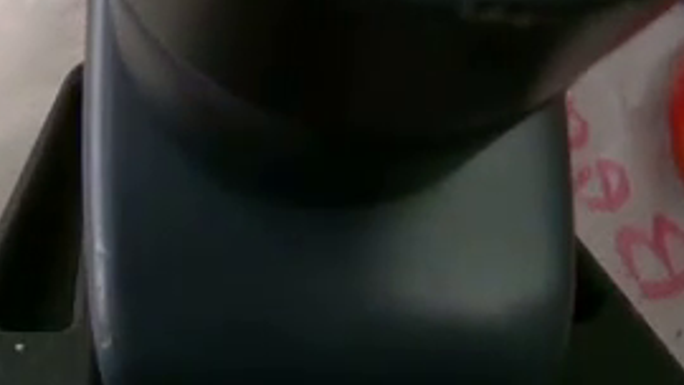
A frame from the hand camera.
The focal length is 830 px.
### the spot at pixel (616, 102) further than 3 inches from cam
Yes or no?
yes

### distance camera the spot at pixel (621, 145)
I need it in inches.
7

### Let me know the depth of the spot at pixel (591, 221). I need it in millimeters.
176

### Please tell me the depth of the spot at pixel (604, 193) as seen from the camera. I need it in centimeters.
18

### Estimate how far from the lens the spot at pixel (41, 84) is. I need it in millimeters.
139

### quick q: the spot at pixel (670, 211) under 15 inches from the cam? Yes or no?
yes

